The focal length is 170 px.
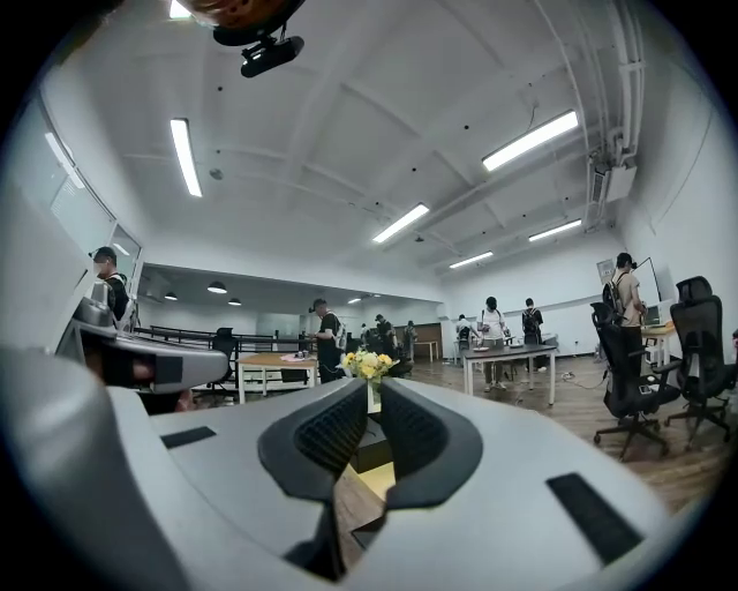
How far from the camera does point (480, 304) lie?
5.251 m

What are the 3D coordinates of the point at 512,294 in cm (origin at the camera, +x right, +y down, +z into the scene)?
(418.6, 4.7, 441.6)

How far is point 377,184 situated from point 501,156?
207.3cm

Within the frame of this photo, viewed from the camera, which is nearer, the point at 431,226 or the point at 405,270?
the point at 431,226

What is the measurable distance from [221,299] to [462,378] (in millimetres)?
8224

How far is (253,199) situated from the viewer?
294.2 cm

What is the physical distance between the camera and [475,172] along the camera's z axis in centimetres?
239.0

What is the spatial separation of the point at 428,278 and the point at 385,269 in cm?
197.7

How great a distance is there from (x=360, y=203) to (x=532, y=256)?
195.04 inches

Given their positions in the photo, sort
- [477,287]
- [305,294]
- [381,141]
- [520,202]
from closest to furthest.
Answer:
[381,141] → [520,202] → [477,287] → [305,294]

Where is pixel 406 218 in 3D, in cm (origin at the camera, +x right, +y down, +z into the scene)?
(52.1, -115.6, 255.4)

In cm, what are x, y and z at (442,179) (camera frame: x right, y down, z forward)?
(124.4, -204.4, 268.8)

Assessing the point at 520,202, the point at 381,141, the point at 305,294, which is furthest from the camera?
the point at 305,294

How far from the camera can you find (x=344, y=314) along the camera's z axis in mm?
6476

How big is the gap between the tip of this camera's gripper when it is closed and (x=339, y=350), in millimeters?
2387

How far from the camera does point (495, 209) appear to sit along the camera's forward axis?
10.084ft

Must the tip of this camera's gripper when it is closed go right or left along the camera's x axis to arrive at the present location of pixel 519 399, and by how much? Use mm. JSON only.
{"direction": "right", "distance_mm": 2090}

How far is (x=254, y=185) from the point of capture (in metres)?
2.638

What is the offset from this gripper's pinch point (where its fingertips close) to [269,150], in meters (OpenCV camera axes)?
(-1.632, -2.312, 1.953)

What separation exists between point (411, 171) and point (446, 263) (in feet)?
12.213

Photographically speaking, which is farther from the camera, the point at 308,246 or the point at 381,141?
the point at 308,246

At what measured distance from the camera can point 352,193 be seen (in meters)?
3.124

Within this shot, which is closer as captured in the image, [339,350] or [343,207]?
[339,350]

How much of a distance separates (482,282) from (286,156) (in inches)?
241.76

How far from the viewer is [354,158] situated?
7.956 ft

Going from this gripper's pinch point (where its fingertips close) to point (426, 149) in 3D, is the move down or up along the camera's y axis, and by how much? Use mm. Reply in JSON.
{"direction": "up", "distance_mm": 2250}

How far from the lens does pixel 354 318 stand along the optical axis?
21.625ft
